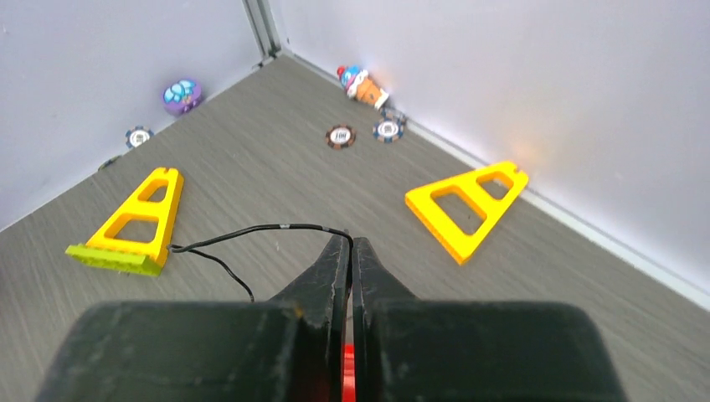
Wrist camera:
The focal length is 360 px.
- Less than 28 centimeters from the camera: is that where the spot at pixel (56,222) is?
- No
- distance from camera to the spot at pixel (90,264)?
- 40.4 centimeters
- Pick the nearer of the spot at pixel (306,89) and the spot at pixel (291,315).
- The spot at pixel (291,315)
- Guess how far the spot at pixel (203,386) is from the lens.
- 3.0 centimeters
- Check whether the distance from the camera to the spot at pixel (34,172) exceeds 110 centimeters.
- No
